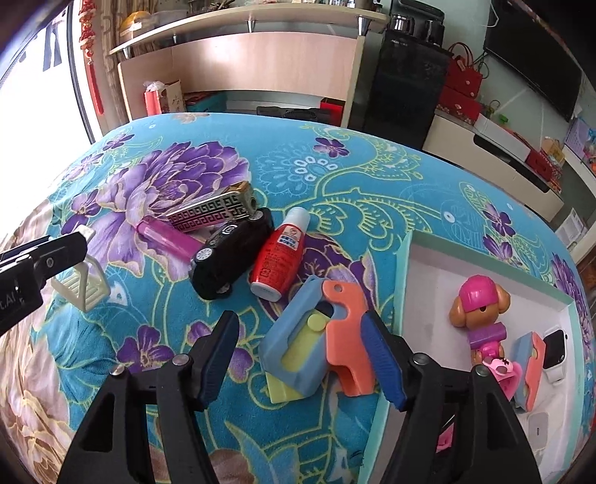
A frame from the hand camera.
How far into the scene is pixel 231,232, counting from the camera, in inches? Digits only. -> 5.5
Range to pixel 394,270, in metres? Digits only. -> 0.166
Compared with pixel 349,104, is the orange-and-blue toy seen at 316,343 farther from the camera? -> no
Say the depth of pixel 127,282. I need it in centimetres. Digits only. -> 13.9
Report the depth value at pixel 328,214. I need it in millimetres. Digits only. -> 192
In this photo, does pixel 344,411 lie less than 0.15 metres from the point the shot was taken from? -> yes
